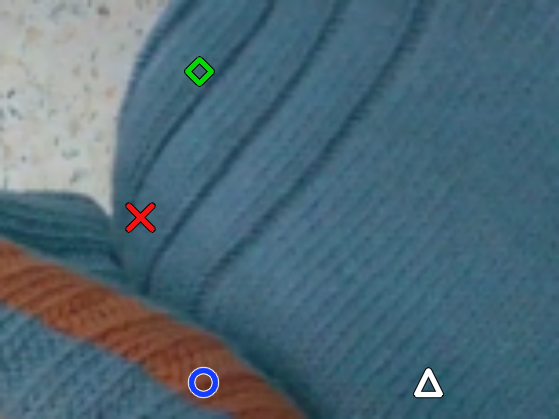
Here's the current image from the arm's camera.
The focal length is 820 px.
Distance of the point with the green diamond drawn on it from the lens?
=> 12.2 cm.
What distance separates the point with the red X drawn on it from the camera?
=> 12.0 cm.
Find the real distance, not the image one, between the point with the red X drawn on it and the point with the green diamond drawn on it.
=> Close to 2.3 cm.
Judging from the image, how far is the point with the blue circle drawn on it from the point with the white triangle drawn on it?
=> Just about 2.9 cm.
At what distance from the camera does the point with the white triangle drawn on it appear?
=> About 9.8 cm.
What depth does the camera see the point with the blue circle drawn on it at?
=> I'd say 8.4 cm.
